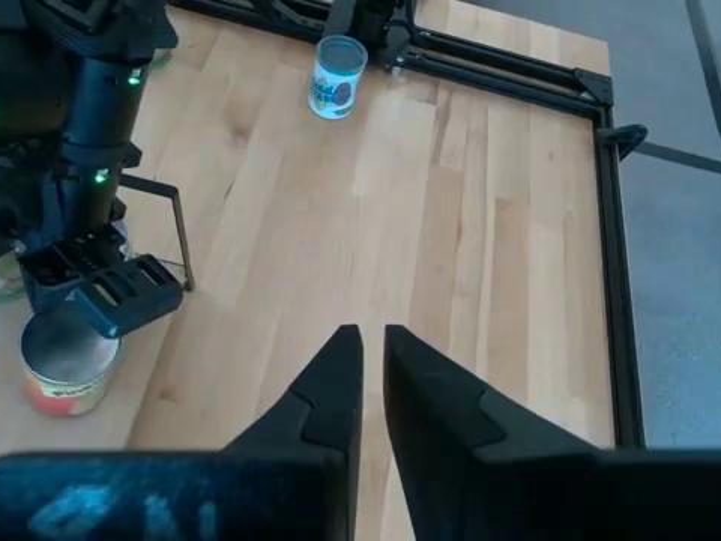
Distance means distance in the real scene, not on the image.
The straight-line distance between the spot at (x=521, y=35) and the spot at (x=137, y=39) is 75.5cm.
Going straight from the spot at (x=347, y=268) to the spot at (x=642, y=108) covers 208.2cm.
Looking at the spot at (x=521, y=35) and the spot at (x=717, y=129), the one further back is the spot at (x=717, y=129).
